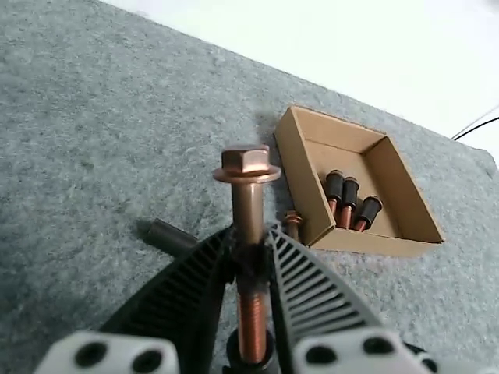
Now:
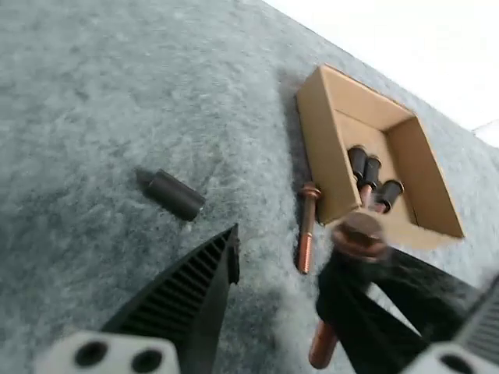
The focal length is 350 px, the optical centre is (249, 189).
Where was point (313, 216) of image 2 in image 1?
[297, 241]
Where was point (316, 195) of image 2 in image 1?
[297, 222]
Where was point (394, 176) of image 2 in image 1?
[374, 193]
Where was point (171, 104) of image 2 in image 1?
[163, 161]
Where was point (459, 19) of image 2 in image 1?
[418, 43]
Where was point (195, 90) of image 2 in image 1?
[182, 146]
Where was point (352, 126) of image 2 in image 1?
[330, 153]
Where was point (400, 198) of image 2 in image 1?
[381, 213]
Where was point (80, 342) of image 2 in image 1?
on the gripper
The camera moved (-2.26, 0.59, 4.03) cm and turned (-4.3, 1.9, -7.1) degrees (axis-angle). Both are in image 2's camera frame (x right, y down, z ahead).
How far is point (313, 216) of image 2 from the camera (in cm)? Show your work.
Same point in image 1: (297, 241)
Lens distortion: small
Corrected for the turn = (297, 241) rotated by (4.3, -1.9, 7.1) degrees = (280, 219)
Parallax in x = 280 - 313 = -33 px
Pixels from centre = 280 - 249 = 31 px
Depth = (focal length * move right - pixels from centre * move ahead) / parallax = (350 * (-2.26) - 31 * 4.03) / (-33) = (-791 - 124.93) / (-33) = -915.93 / (-33) = 27.8 cm
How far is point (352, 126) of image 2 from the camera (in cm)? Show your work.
Same point in image 1: (330, 153)
Lens distortion: small
Corrected for the turn = (330, 153) rotated by (4.3, -1.9, 7.1) degrees = (324, 136)
Parallax in x = 324 - 352 = -28 px
Pixels from centre = 324 - 249 = 75 px
Depth = (focal length * move right - pixels from centre * move ahead) / parallax = (350 * (-2.26) - 75 * 4.03) / (-28) = (-791 - 302.25) / (-28) = -1093.25 / (-28) = 39.0 cm
